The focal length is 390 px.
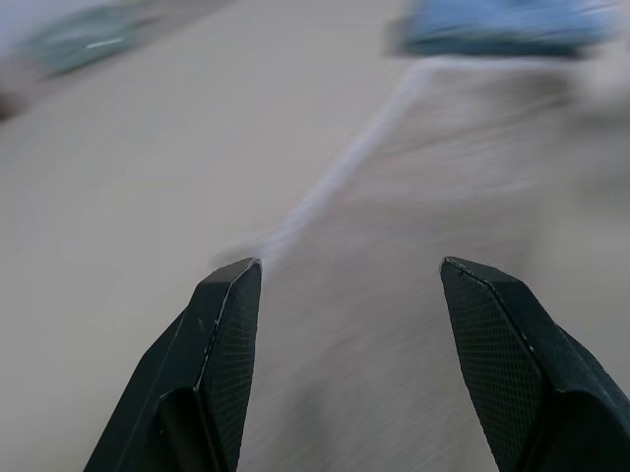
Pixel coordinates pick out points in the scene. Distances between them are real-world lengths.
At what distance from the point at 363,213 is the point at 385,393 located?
0.10m

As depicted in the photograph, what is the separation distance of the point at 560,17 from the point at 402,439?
35.0 cm

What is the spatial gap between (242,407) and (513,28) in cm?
37.2

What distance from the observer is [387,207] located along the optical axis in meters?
0.21

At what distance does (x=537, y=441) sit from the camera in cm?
6.1

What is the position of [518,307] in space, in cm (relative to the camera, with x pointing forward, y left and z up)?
(7.1, -3.7, -1.3)

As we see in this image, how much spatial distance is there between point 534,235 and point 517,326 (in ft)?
0.43

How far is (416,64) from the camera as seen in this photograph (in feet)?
1.08

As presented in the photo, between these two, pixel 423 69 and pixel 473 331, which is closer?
pixel 473 331

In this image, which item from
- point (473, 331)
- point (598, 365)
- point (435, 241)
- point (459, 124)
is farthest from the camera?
point (459, 124)

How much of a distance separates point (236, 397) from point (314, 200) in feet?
0.52

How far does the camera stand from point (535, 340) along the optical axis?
0.210 feet

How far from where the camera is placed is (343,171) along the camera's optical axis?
23.7 cm

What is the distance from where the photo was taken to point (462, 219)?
0.635 ft

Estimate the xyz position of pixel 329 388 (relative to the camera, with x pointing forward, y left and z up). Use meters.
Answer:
(0.136, -0.005, -0.053)

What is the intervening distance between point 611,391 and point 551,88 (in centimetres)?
27.9

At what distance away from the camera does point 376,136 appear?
0.26m

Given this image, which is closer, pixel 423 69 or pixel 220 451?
pixel 220 451

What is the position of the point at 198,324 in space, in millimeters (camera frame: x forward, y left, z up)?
(68, 20, -15)

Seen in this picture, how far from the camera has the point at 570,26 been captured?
307 millimetres

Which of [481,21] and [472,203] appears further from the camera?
[481,21]

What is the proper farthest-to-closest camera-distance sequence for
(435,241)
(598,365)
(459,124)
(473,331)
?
1. (459,124)
2. (435,241)
3. (473,331)
4. (598,365)

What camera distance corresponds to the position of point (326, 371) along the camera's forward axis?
0.461 ft
